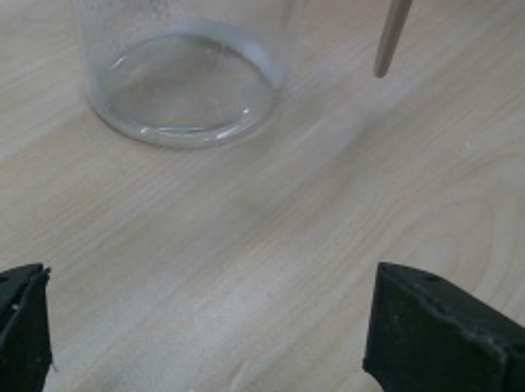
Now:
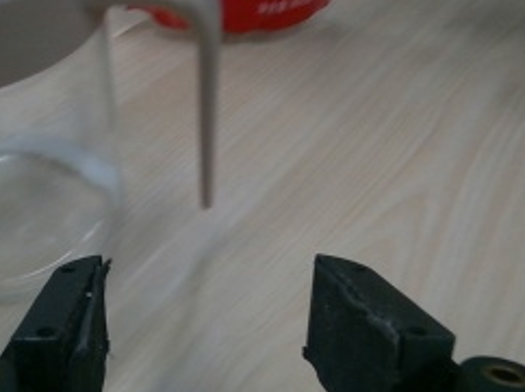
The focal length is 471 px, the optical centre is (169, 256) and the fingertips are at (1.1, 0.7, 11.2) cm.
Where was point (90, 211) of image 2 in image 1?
[252, 87]
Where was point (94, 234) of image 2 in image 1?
[252, 111]
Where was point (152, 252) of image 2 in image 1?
[312, 125]
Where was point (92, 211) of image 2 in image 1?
[253, 87]
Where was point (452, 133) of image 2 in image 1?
out of view
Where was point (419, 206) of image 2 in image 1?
out of view
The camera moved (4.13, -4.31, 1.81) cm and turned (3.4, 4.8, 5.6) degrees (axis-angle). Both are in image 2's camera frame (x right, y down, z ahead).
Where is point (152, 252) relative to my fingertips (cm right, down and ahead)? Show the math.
Match in image 1: (312, 125)
Lens distortion: small
Without the rotation = (312, 125) rotated by (-3.4, -4.8, -5.6) degrees = (257, 146)
Disparity in y = 146 - 252 = -106 px
Pixels from centre = 146 - 256 = -110 px
Depth = (focal length * move down - pixels from centre * move ahead) / disparity = (471 * (-4.31) - (-110) * 1.81) / (-106) = (-2030.01 - (-199.1)) / (-106) = -1830.91 / (-106) = 17.3 cm
Right of the camera = (x - centre x) * depth / focal length = (152 - 169) * 17.3 / 471 = -0.6 cm
Down from the camera = (y - centre y) * depth / focal length = (252 - 256) * 17.3 / 471 = -0.1 cm
From the fingertips = (right, down, depth) - fingertips = (-0.6, -0.1, 17.3) - (1.1, 0.7, 11.2) = (-1.7, -0.8, 6.1) cm
Would the fingertips close on that exact spot? no
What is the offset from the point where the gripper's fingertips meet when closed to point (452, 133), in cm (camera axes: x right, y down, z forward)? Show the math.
Match in image 1: out of view, so can't triangulate
Estimated depth ≈ 20.9 cm
Right of the camera ≈ 12.7 cm
Down from the camera ≈ -5.6 cm
From the fingertips = (right, down, depth) - fingertips = (12.7, -5.6, 20.9) - (1.1, 0.7, 11.2) = (11.6, -6.3, 9.7) cm
Would the fingertips close on that exact spot? no
